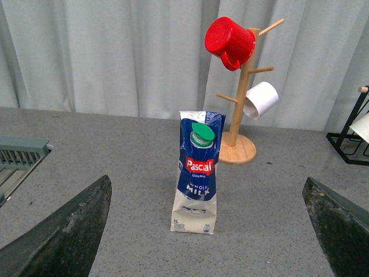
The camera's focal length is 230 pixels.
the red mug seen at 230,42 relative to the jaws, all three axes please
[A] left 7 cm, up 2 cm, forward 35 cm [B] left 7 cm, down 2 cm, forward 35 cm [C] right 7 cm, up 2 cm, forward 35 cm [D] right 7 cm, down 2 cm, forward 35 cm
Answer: [C] right 7 cm, up 2 cm, forward 35 cm
